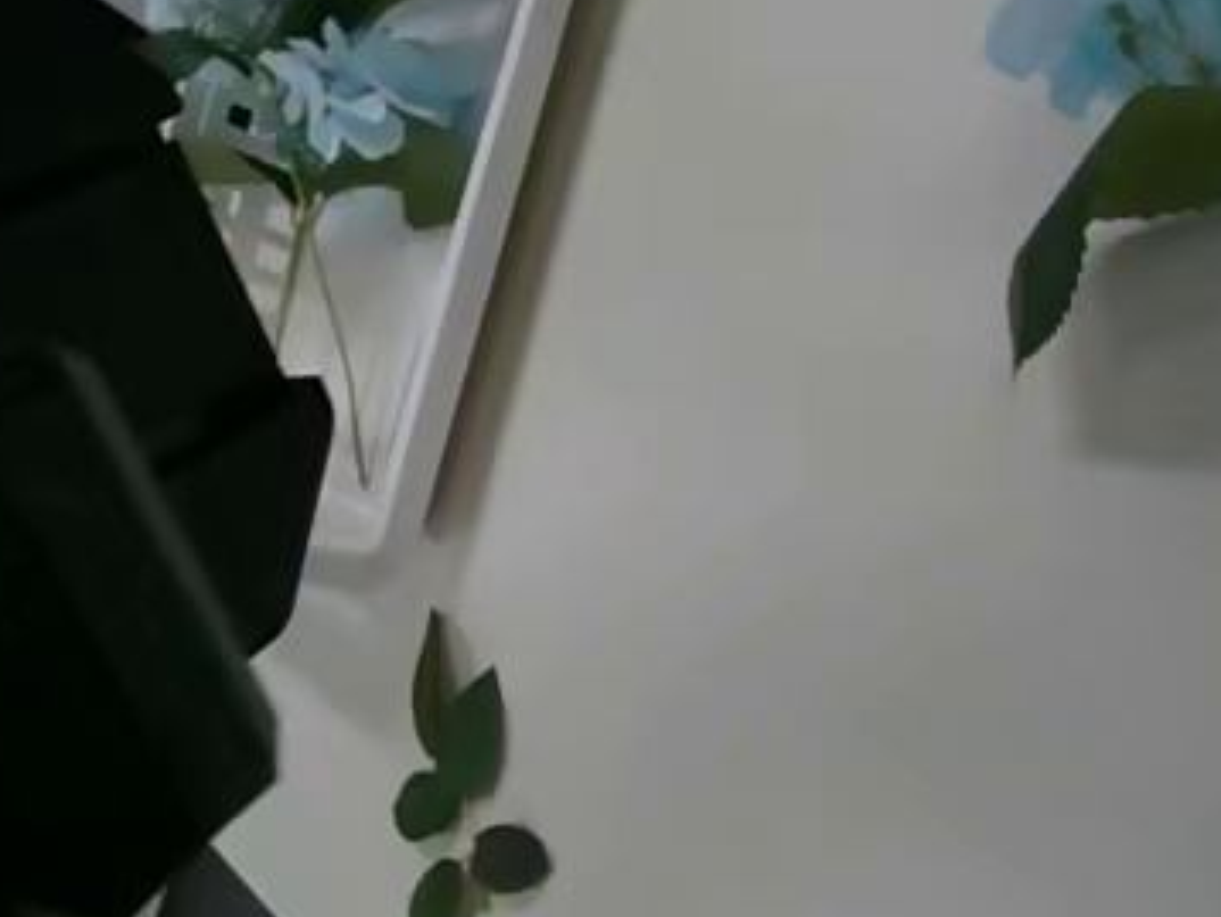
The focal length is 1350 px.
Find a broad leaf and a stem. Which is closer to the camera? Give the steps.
Broad leaf: pixel (499, 857), depth ≈ 55.0 cm
Stem: pixel (329, 305), depth ≈ 80.6 cm
Comparison: 55.0 < 80.6
Closer: broad leaf
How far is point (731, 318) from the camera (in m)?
0.506
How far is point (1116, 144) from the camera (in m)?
0.295
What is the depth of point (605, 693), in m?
0.520
